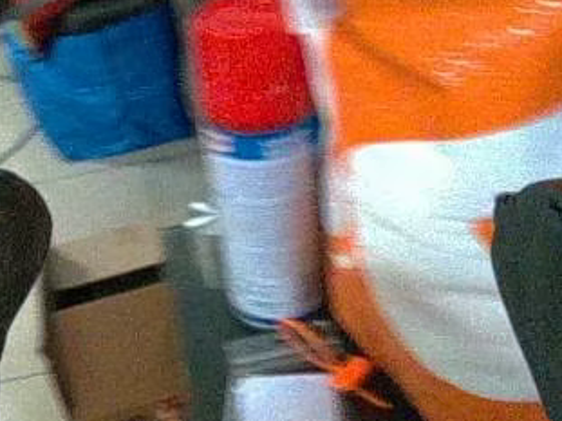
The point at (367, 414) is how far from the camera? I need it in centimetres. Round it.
About 40 cm from the camera.

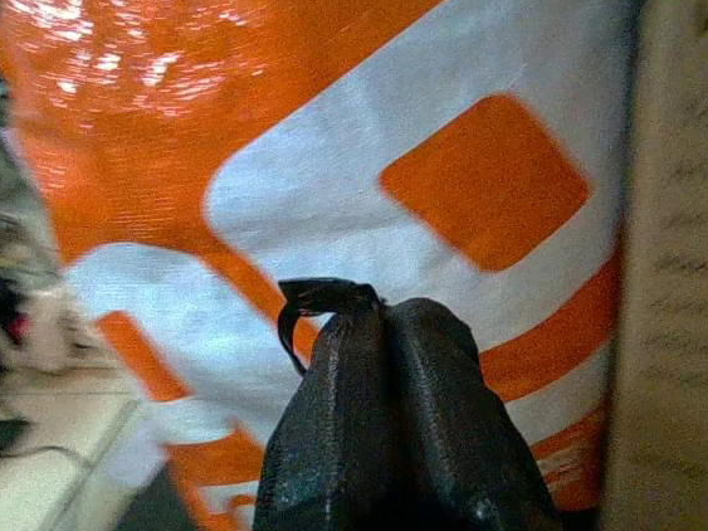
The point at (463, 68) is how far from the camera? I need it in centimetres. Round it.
About 16 cm from the camera.

